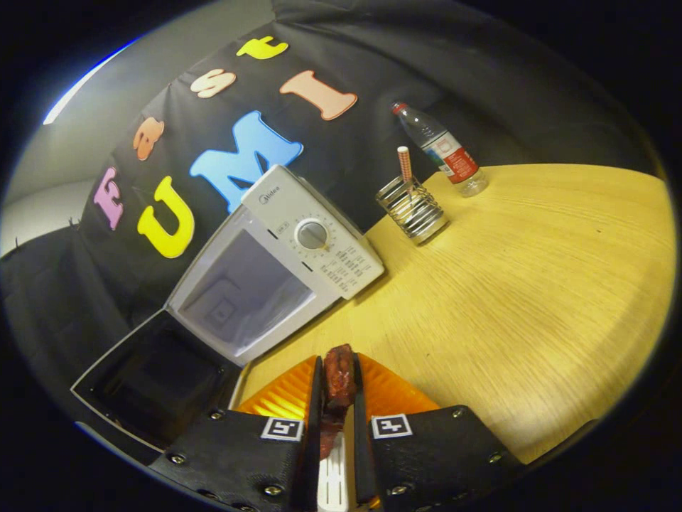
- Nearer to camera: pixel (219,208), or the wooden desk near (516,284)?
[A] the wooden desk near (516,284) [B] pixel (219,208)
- A
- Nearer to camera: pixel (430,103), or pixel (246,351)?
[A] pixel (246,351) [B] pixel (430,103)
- A
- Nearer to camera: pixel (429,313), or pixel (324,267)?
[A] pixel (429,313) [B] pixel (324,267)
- A
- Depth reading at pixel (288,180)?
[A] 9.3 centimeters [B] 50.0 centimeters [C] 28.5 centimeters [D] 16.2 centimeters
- C
